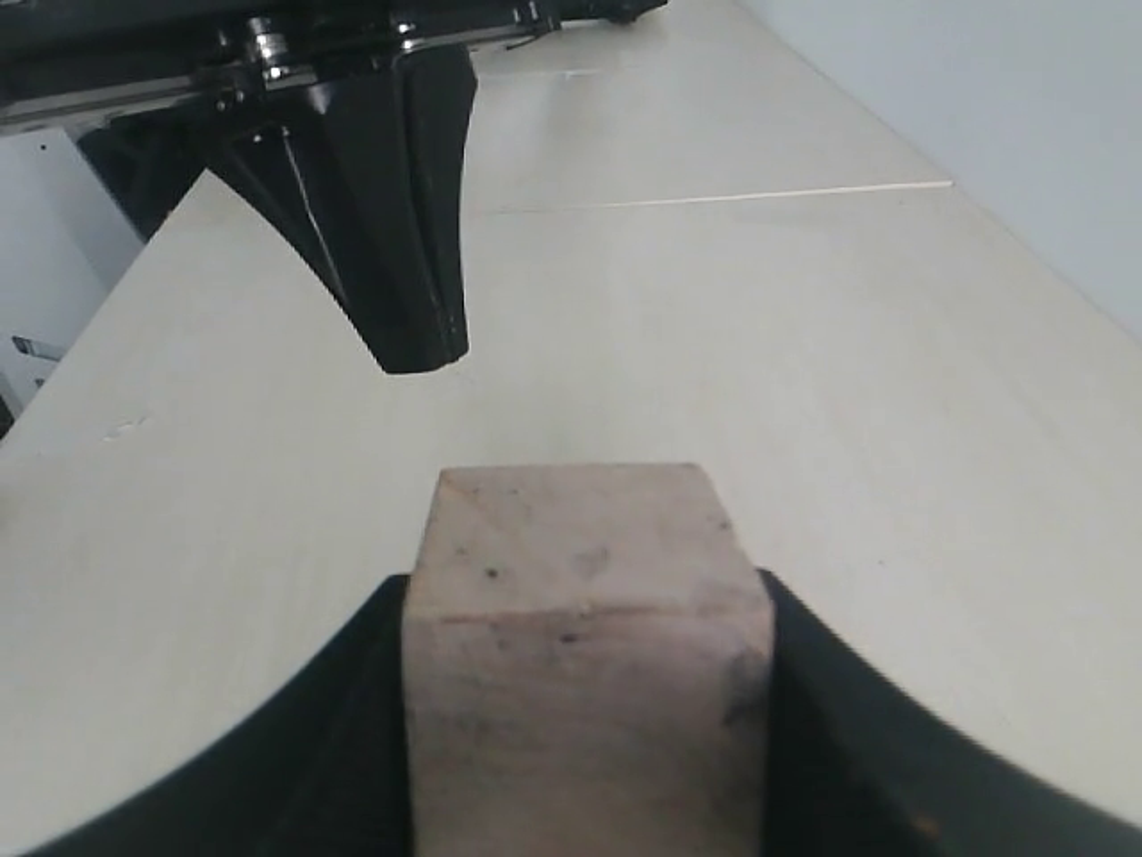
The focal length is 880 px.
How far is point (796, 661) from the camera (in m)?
0.087
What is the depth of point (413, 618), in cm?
8.8
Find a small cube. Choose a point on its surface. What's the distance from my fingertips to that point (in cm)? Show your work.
Where the fingertips would meet: pixel (579, 641), depth ≈ 12.0 cm
Small cube: pixel (587, 670), depth ≈ 8.7 cm
Ahead = object depth − fingertip depth = 8.7 − 12.0 = -3.3 cm
Right of the fingertips ≈ 0.0 cm
Down from the fingertips ≈ -0.6 cm
Total distance = √(ahead² + right² + down²) = √((-3.3)² + 0.0² + (-0.6)²) = 3.4 cm
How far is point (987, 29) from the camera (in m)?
0.700
